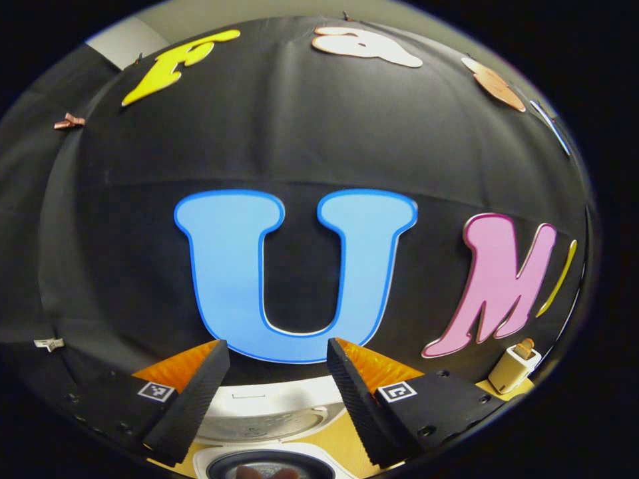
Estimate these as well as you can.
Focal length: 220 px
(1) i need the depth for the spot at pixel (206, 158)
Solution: 25.9 cm.
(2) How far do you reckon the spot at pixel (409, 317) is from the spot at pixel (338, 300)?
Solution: 12.2 cm.
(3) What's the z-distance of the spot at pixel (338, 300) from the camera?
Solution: 28.3 cm.
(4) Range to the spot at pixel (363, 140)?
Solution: 26.1 cm.
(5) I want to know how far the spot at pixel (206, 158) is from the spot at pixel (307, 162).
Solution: 15.1 cm.
